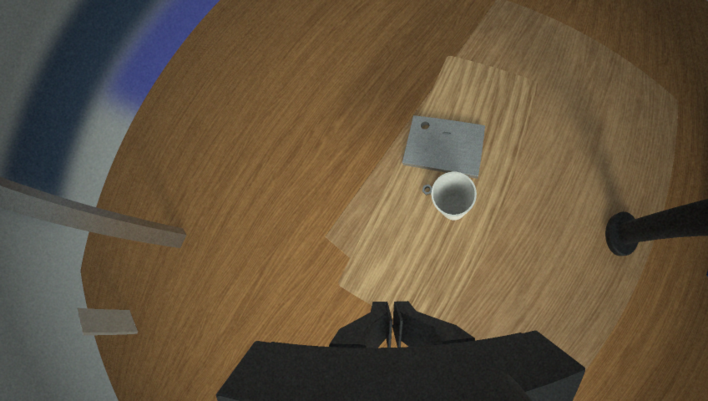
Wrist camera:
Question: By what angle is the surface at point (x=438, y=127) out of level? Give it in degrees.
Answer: 0°.

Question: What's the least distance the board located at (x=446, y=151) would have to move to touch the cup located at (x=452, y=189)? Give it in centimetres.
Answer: 4 cm.

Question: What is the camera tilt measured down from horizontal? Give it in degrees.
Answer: 65°.

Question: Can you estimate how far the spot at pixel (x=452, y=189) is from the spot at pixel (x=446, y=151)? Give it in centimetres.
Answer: 9 cm.

